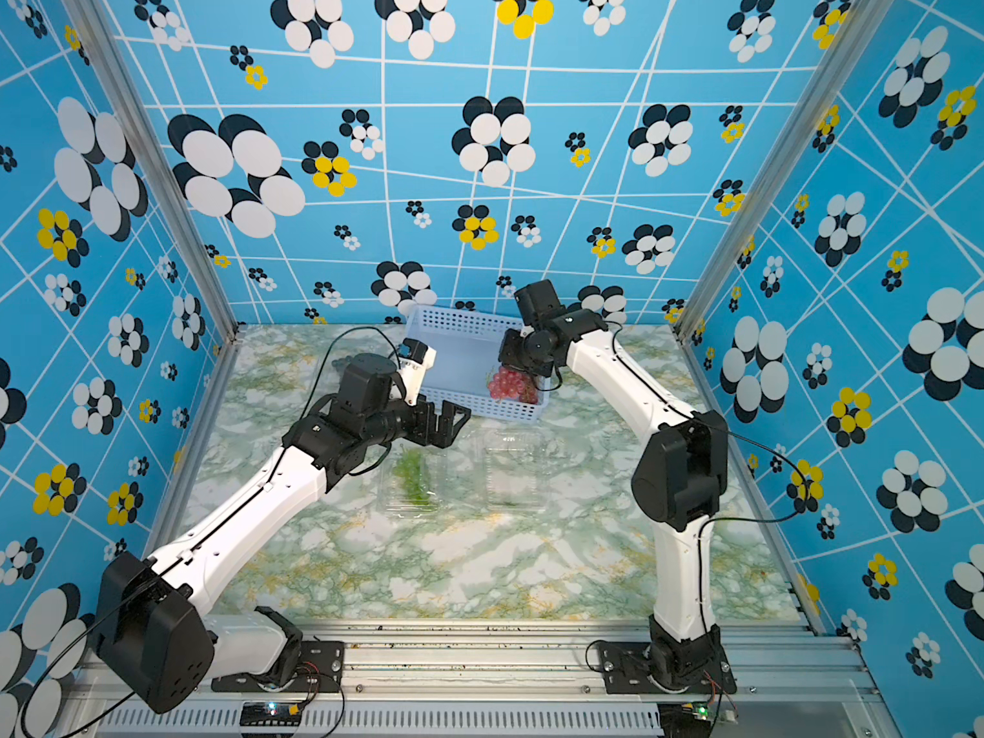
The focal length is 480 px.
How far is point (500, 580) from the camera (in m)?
0.842
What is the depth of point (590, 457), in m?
0.994
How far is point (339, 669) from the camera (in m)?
0.748
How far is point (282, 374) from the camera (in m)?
1.147
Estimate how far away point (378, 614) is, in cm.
80.7
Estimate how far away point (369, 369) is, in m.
0.585
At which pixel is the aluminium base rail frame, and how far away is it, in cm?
(398, 680), 74.4 cm
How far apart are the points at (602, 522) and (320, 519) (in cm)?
53.8
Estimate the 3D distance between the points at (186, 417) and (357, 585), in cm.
55.3
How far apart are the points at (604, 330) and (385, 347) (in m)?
0.633
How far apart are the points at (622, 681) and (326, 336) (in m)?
0.929
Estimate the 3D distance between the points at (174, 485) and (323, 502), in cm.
34.2
